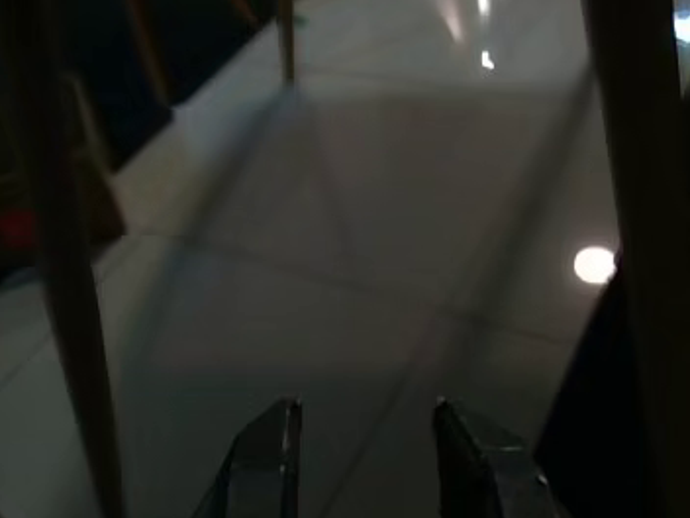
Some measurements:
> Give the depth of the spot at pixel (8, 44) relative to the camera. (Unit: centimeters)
Approximately 59.5 cm.
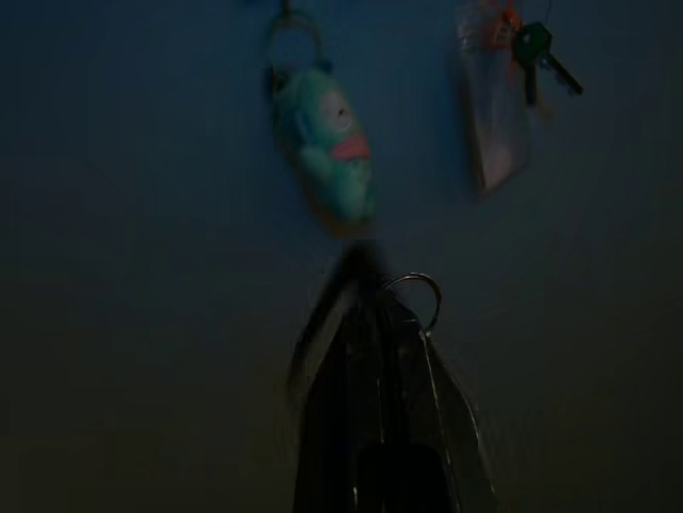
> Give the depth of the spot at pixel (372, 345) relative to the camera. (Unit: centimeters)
Approximately 8.8 cm.
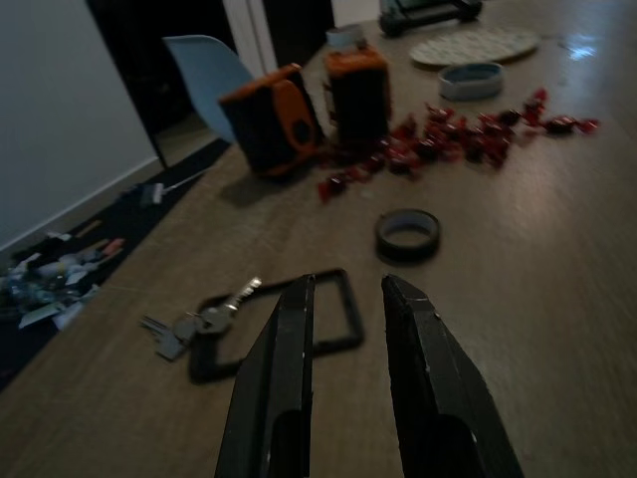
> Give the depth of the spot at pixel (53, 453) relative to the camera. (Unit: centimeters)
Approximately 21.9 cm.
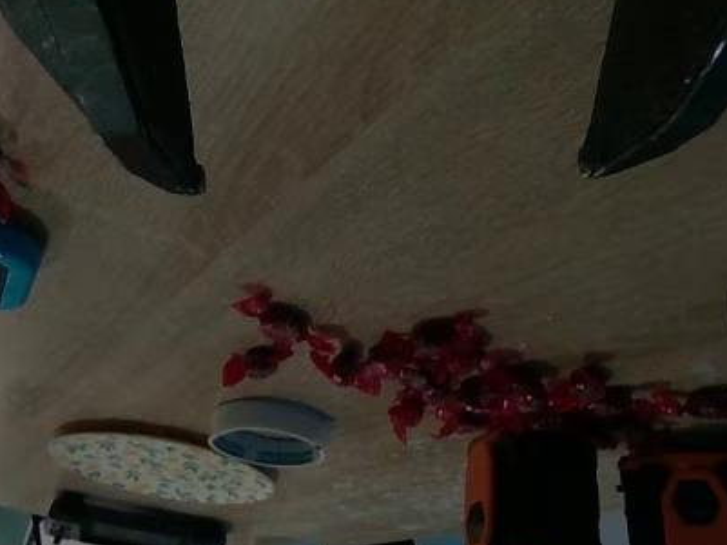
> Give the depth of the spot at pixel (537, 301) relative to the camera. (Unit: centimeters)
Approximately 30.9 cm.
